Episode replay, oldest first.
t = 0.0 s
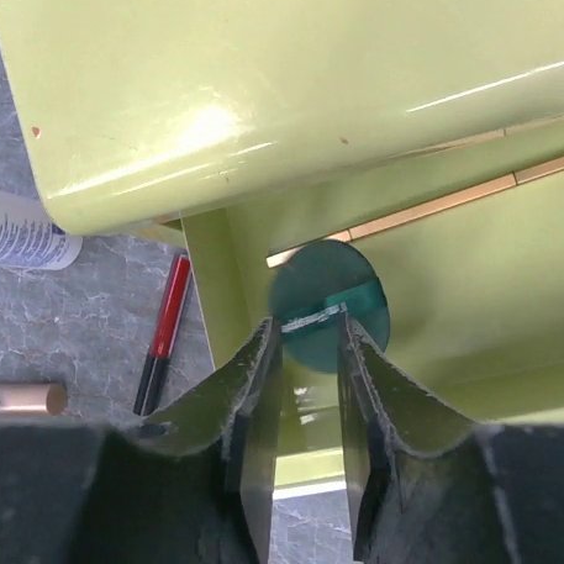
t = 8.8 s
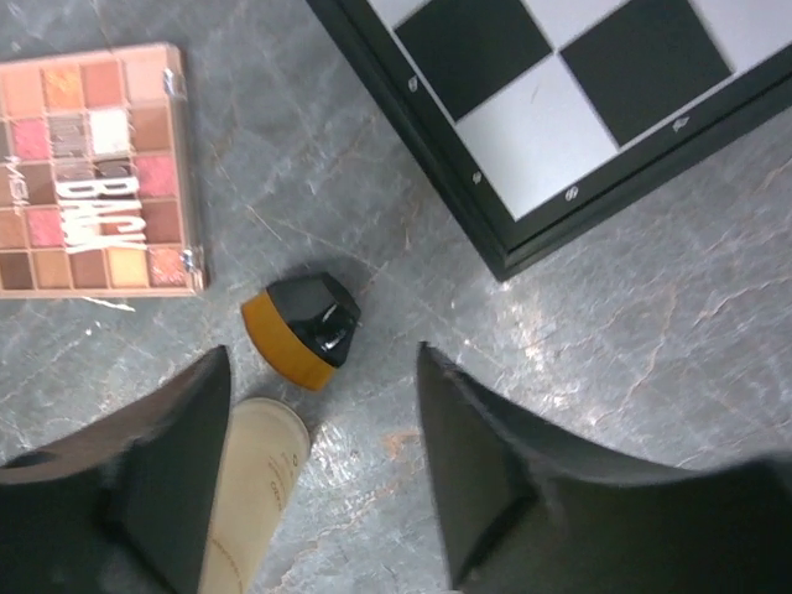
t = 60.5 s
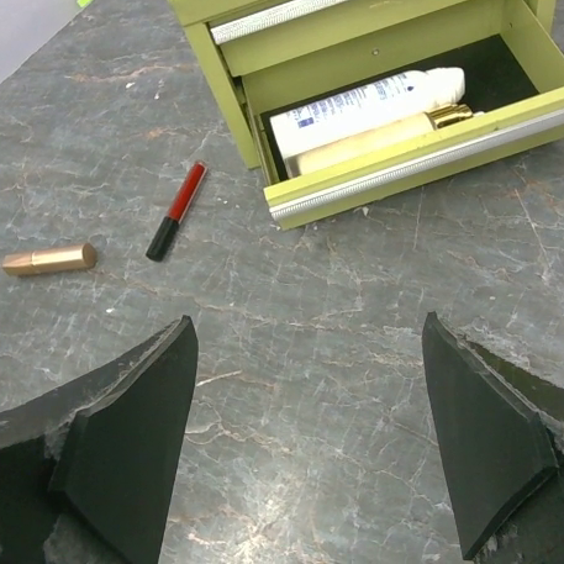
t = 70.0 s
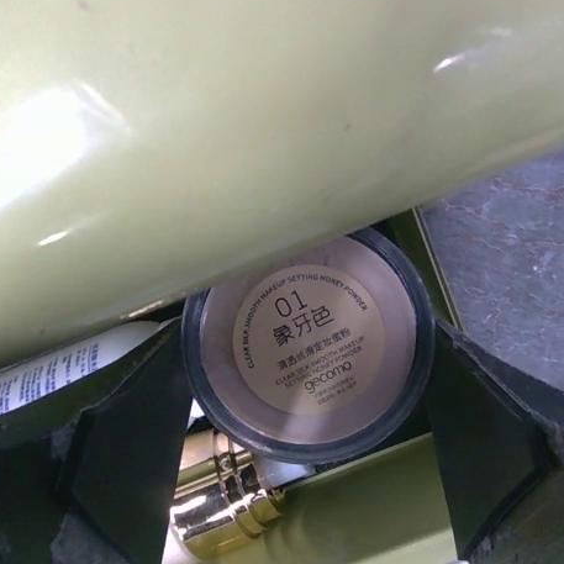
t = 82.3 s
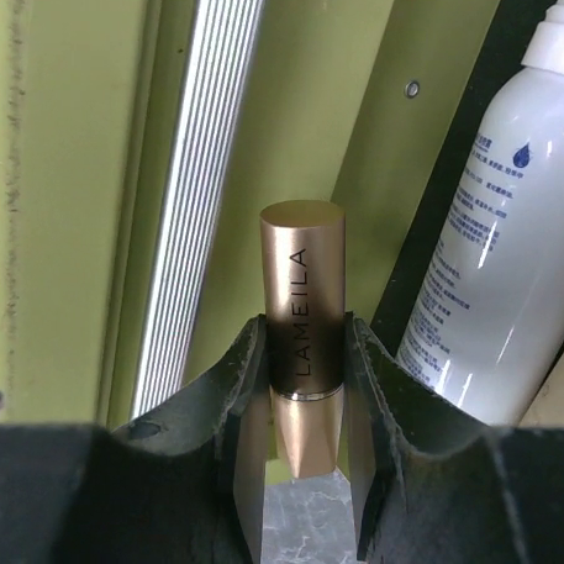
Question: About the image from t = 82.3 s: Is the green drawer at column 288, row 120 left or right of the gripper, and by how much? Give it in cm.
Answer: Left by 0.5 cm

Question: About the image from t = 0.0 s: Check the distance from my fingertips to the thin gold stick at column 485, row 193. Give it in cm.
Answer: About 12.0 cm

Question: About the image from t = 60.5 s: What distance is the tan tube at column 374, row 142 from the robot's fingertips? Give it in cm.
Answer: About 27.4 cm

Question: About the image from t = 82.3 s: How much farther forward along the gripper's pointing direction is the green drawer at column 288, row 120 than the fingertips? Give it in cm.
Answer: About 2.7 cm

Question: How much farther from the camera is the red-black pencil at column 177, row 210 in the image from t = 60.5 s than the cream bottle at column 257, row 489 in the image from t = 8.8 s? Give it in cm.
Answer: 27.4 cm

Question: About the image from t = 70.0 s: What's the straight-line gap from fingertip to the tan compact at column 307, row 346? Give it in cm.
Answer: About 2.6 cm

